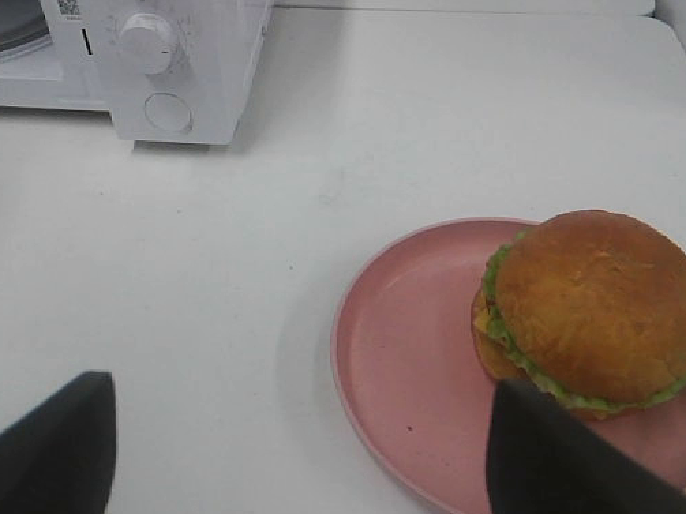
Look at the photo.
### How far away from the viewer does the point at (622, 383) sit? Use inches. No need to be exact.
Roughly 11 inches.

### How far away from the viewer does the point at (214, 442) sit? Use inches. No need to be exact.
Roughly 15 inches.

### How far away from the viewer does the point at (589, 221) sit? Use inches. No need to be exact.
Roughly 12 inches.

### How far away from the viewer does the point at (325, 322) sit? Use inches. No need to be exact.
Roughly 17 inches.

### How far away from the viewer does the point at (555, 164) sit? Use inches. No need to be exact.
Roughly 21 inches.

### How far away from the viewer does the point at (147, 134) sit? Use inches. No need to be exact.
Roughly 21 inches.

